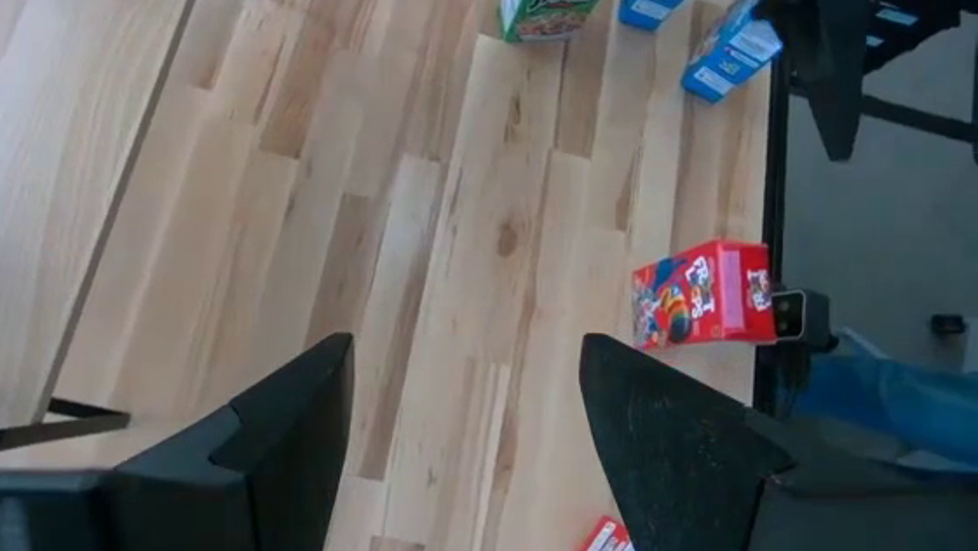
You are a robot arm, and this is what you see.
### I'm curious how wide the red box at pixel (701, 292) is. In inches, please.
~2.8 in.

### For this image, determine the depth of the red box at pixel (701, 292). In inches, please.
~16.5 in.

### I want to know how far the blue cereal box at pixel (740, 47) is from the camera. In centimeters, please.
~50.3 cm.

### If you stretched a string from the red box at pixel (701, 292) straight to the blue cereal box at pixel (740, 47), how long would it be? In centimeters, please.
~24.3 cm.

